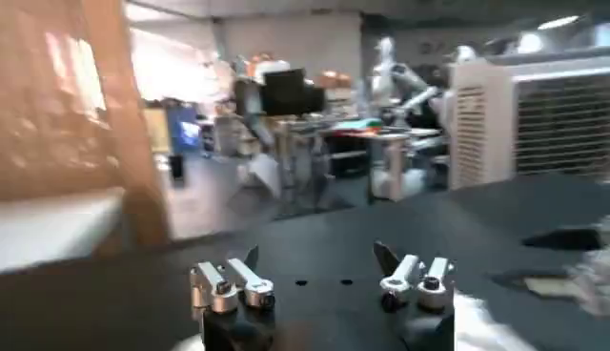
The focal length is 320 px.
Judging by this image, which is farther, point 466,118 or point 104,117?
point 466,118

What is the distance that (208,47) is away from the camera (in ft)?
19.46

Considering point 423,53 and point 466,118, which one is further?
point 423,53

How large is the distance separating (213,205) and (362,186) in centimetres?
172.6

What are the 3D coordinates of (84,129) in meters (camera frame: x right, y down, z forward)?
(-0.776, -0.165, 1.109)

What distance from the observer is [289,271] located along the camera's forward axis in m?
0.46

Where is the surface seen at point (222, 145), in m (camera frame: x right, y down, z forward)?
(-1.615, -0.612, 6.331)

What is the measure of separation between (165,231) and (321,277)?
2.567 feet

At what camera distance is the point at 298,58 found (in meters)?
6.19

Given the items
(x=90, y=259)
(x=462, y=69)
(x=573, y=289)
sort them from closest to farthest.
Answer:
(x=573, y=289)
(x=90, y=259)
(x=462, y=69)

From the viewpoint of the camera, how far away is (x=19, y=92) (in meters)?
1.06

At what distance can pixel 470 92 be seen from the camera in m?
1.48

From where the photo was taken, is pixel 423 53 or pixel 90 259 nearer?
pixel 90 259

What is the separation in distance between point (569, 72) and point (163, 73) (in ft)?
20.05

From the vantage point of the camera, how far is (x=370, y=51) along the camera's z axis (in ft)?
20.65

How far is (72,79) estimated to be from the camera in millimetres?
1075

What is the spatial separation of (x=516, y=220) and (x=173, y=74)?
6.38m

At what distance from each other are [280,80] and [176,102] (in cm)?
440.4

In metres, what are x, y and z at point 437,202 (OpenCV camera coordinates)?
(0.281, 0.056, 0.658)

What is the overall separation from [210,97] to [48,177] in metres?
5.35

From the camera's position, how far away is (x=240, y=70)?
162.51 inches

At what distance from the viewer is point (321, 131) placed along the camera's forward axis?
2.30m

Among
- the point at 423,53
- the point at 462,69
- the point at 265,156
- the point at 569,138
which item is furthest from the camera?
the point at 423,53
